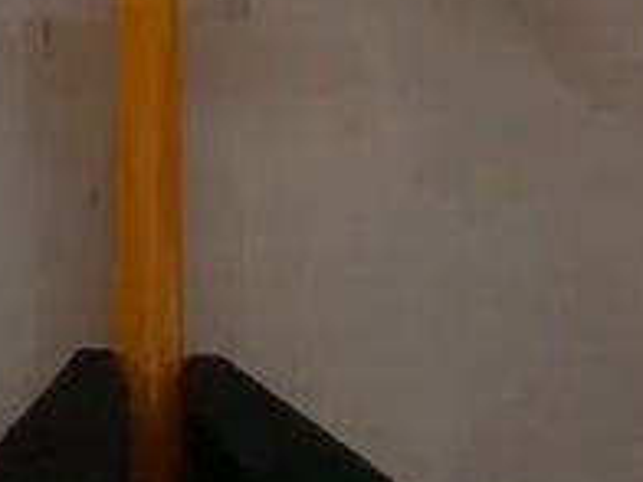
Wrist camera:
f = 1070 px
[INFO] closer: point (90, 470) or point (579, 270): point (90, 470)
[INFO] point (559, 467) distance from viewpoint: 12.5 cm
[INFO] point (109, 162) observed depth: 12.0 cm
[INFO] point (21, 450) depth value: 7.8 cm
